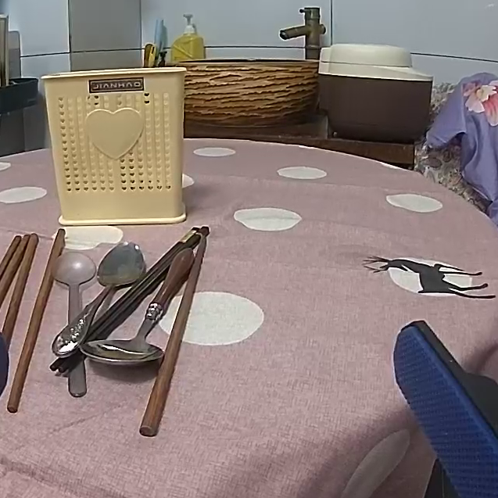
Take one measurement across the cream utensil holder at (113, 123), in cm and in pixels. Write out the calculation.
Actual size ~ 13.1 cm
Edges: (51, 148), (181, 145)
Size in pixels = sqrt((181 - 51)**2 + (148 - 145)**2) = 130 px
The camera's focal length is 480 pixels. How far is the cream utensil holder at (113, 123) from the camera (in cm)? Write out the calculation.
Depth = focal length * actual size / size in pixels = 480 * 13.1 / 130 = 48.4 cm
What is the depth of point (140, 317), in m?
0.315
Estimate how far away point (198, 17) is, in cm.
139.7
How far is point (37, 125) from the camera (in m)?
1.207
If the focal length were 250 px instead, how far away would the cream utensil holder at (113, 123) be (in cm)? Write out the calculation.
Depth = focal length * actual size / size in pixels = 250 * 13.1 / 130 = 25.2 cm
